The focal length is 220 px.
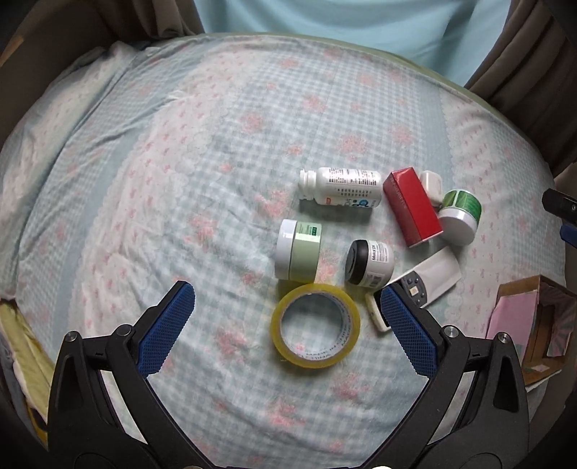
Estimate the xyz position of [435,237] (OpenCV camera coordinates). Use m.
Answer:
(0.224, 0.026, 0.285)

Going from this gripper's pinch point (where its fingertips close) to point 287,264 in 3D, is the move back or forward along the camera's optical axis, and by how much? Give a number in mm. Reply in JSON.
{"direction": "forward", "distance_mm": 89}

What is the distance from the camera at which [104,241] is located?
10.89 inches

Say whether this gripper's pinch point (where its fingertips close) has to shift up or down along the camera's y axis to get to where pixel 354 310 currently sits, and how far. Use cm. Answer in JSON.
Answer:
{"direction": "down", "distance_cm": 6.2}

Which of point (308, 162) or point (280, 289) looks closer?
point (280, 289)

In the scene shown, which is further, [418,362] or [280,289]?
[280,289]

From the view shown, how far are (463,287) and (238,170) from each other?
39.6 cm

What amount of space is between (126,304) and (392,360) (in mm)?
382

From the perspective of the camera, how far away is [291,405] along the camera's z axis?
0.206 metres

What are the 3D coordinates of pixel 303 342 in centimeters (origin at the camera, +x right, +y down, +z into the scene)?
(1.7, 14.8, 23.9)

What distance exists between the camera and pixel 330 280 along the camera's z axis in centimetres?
26.7

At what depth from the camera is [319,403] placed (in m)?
0.207

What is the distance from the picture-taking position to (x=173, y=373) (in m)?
0.214

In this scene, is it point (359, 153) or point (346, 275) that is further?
point (359, 153)

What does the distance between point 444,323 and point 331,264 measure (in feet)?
0.656

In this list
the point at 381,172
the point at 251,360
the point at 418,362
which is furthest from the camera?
the point at 381,172

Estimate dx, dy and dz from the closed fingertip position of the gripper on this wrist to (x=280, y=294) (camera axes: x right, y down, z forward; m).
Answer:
(-0.010, 0.055, 0.130)

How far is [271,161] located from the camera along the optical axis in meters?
0.322

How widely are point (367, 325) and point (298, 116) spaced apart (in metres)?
0.340

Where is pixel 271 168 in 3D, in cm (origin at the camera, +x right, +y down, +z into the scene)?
(-2.6, -7.6, 31.7)

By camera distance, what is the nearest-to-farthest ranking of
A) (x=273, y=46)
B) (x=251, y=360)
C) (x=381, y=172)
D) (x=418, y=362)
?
(x=418, y=362) < (x=251, y=360) < (x=381, y=172) < (x=273, y=46)

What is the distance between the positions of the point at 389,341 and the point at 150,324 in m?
0.273

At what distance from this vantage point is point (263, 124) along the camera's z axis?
0.348 m

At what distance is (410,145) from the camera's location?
0.335m

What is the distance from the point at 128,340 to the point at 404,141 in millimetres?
427

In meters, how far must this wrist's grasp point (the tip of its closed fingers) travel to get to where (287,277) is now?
0.104

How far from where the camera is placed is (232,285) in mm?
264
